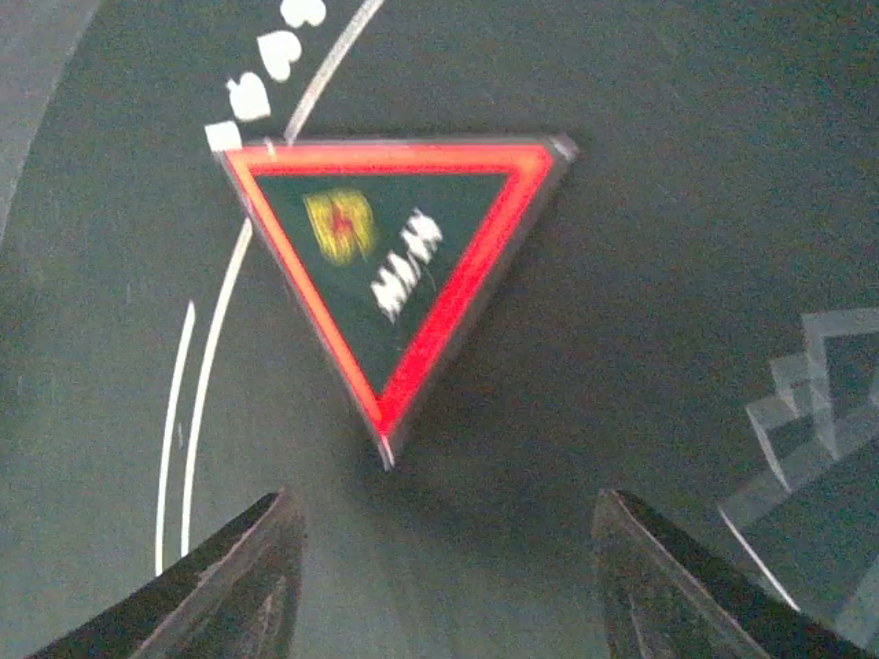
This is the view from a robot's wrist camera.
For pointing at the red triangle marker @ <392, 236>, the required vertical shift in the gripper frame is up.
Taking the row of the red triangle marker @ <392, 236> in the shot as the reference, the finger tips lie below it.
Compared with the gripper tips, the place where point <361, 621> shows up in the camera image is lower.
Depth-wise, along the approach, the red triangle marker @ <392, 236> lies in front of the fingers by 1 inch.
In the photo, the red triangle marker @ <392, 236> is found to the left of the gripper.
